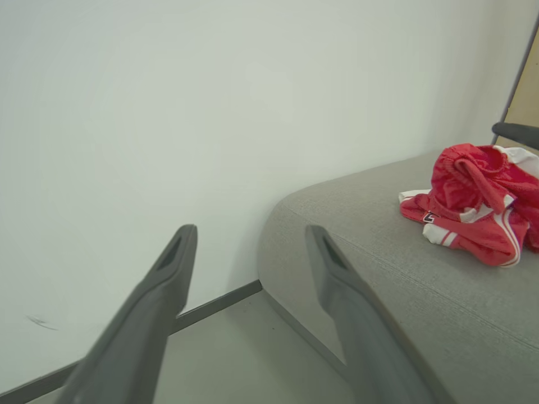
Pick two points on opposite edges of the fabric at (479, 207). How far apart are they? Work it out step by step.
Physical size: about 15.9 cm
Edges: (463, 144), (494, 265)
Size in pixels = sqrt((494 - 463)^2 + (265 - 144)^2) = 125 px
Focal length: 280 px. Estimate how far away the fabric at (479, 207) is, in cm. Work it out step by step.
Distance from the camera = focal length * physical size / size in pixels = 280 * 15.9 / 125 = 35.6 cm
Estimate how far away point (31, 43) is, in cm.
31.4
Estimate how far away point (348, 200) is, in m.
0.538
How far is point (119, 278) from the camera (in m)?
0.506
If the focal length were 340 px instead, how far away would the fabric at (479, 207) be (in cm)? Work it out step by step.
Distance from the camera = focal length * physical size / size in pixels = 340 * 15.9 / 125 = 43.2 cm
